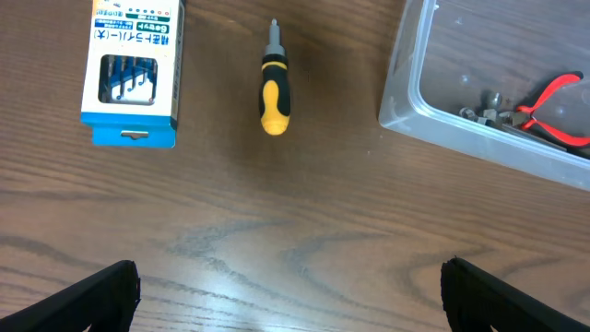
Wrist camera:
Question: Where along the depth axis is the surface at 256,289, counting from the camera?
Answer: 28.4 cm.

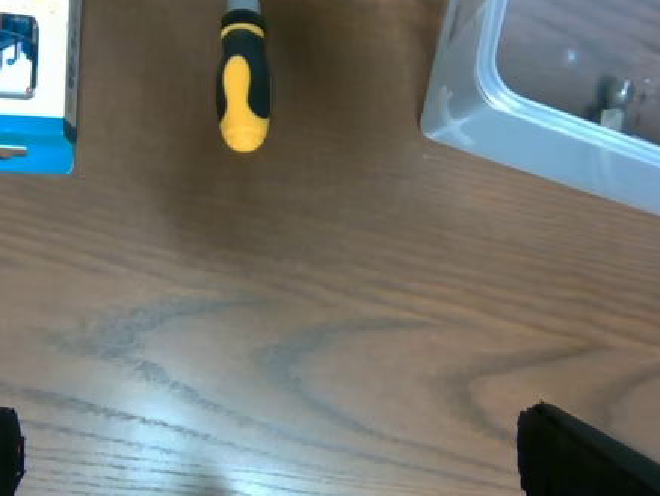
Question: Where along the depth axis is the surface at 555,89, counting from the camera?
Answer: 32.6 cm.

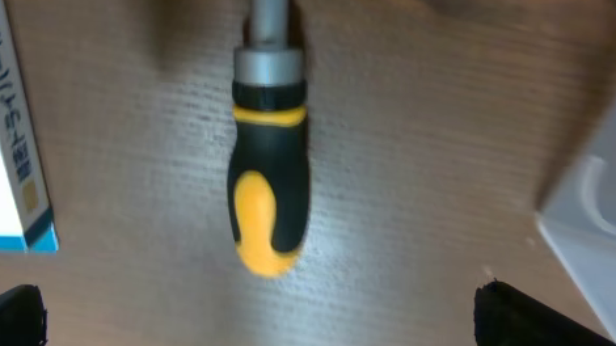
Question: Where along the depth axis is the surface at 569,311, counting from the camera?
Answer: 21.2 cm.

